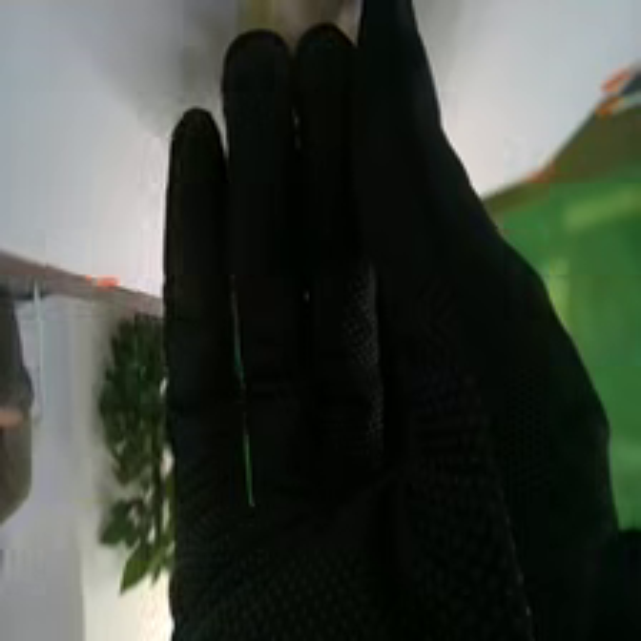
Q1. Of the two, the surface at [479, 95] and the surface at [499, 158], which is closest to the camera?
A1. the surface at [479, 95]

Q2. Which is further into the scene, the surface at [496, 41] or the surface at [622, 101]?
A2. the surface at [622, 101]

Q3. The surface at [510, 181]: more than 15 centimetres from the lens or not? (yes/no)
A3. yes

Q4. What is the depth value of the surface at [52, 279]?
A4. 17.7 centimetres

